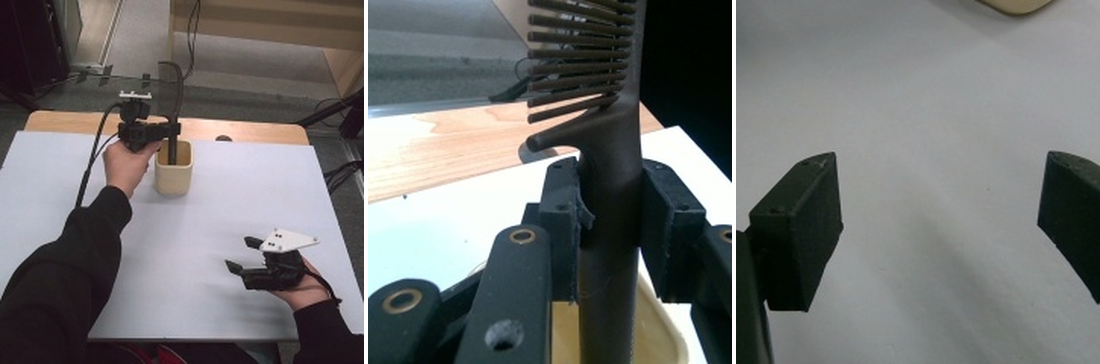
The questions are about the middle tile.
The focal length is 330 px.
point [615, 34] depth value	85 millimetres.
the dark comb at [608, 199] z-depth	93 millimetres.
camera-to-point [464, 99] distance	1358 millimetres.
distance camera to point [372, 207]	238 millimetres.
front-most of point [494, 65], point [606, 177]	Point [606, 177].
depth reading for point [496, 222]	273 millimetres.
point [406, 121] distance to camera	325 millimetres.
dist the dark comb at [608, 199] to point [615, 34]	45 millimetres.
